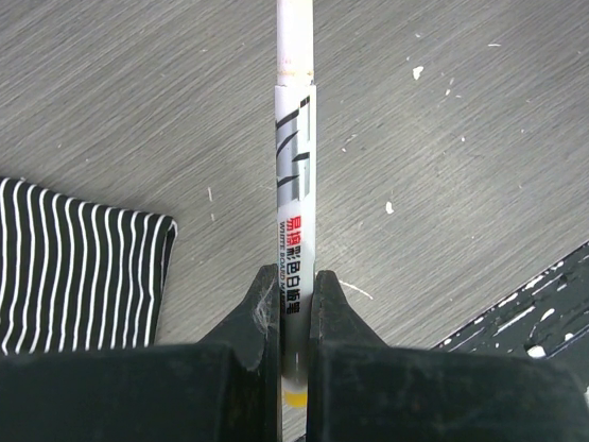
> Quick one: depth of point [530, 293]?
334 millimeters or so.
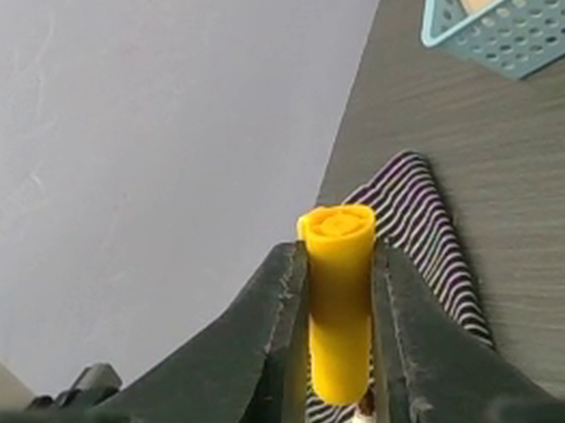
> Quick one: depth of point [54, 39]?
813 millimeters or so.
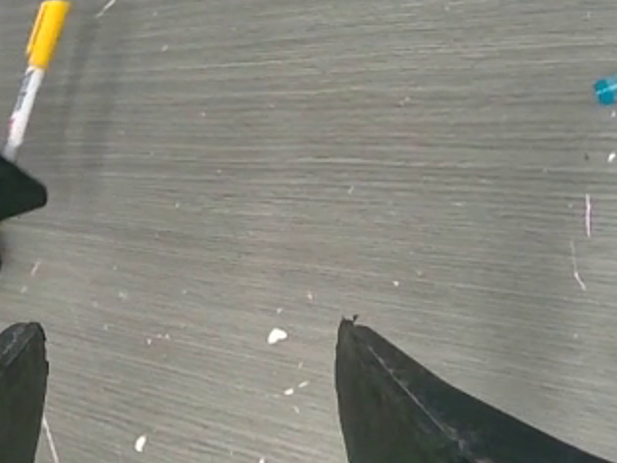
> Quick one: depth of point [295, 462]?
374 millimeters or so.
